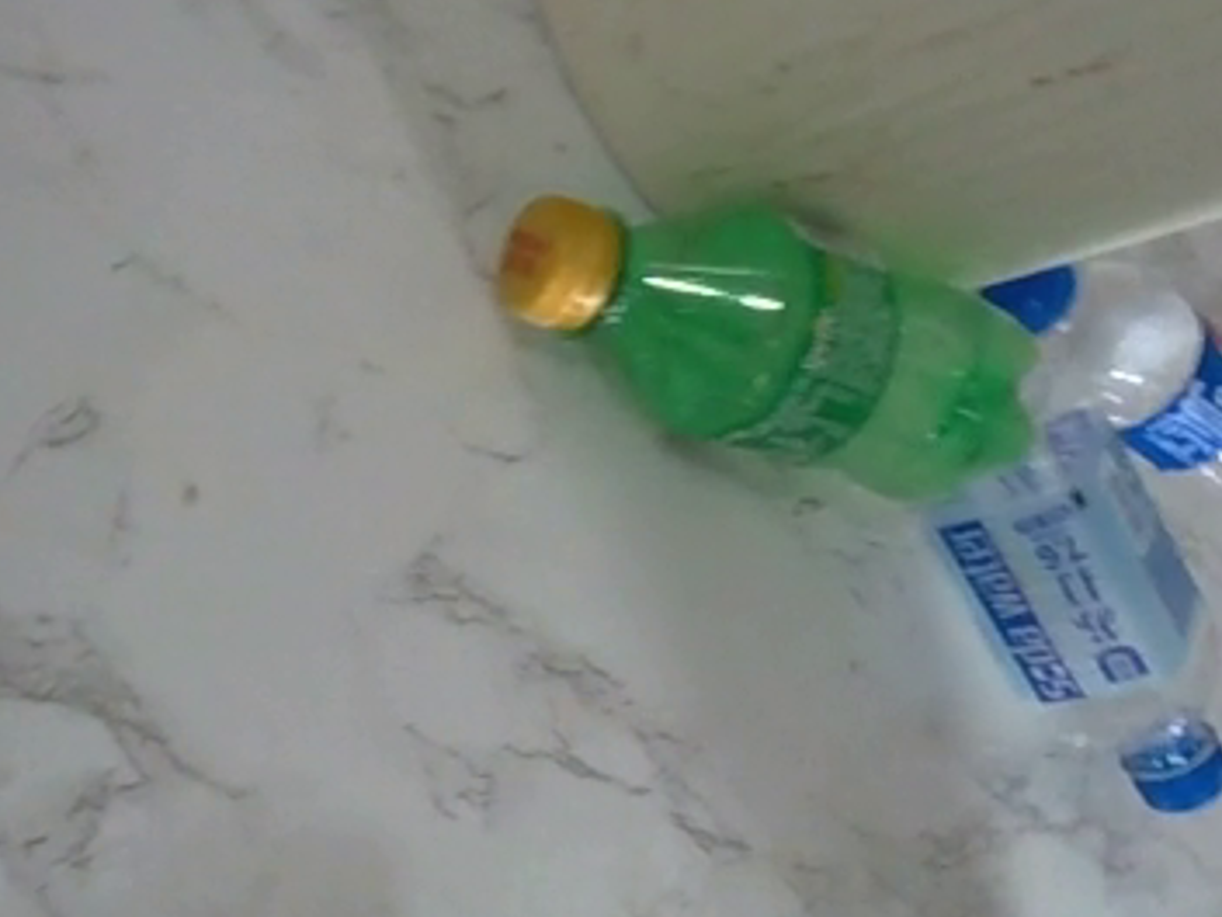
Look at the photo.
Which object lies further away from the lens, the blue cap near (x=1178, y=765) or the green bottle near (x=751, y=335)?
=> the blue cap
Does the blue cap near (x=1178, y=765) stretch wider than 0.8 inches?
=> yes
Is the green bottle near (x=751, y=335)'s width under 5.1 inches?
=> yes
